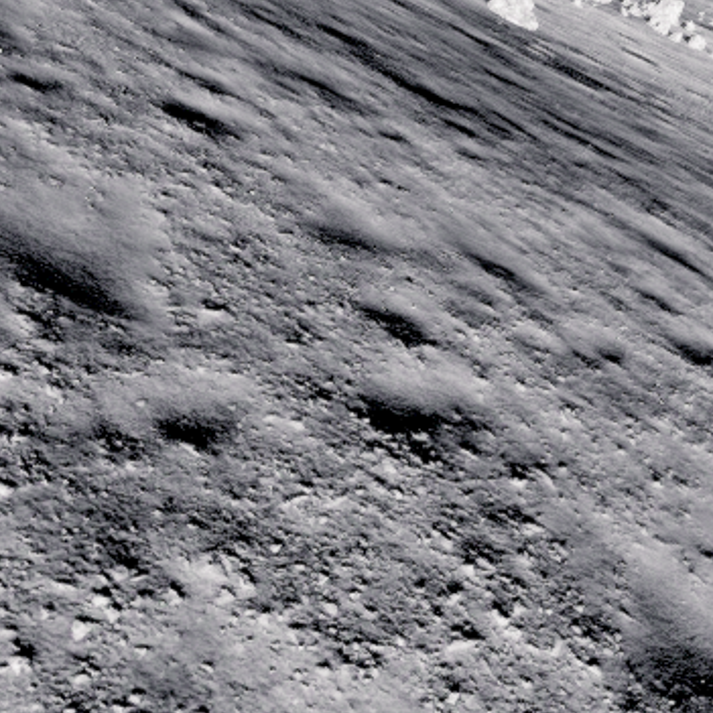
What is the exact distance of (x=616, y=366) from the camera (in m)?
5.95

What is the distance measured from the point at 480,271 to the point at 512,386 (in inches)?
66.8

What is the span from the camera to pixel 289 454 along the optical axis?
376cm

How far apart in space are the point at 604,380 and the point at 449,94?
23.6 feet

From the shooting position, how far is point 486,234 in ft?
23.3

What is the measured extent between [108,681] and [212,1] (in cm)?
986

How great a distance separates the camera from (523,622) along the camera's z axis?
3469mm

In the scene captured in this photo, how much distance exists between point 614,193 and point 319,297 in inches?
287

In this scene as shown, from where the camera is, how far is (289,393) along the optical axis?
13.5 feet

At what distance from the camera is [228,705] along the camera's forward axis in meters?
2.68

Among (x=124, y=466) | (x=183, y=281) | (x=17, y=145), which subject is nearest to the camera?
(x=124, y=466)

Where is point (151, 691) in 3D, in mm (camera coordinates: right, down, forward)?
(-782, 1288, 2628)

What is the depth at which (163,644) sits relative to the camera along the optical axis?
2.77 metres

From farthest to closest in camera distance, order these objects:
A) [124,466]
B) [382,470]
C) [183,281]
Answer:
[183,281] > [382,470] > [124,466]

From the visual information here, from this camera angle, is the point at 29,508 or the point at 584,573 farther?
the point at 584,573

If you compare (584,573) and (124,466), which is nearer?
(124,466)

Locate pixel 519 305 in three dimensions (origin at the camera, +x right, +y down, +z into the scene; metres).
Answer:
(1.57, -0.50, 6.13)

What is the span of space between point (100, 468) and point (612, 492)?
3340 mm

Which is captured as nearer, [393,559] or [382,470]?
[393,559]

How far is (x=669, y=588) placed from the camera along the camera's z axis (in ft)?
13.3

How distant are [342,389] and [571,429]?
6.18ft

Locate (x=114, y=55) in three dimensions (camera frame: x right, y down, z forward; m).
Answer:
(-2.56, -3.22, 6.96)

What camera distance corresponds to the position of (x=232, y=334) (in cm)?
434
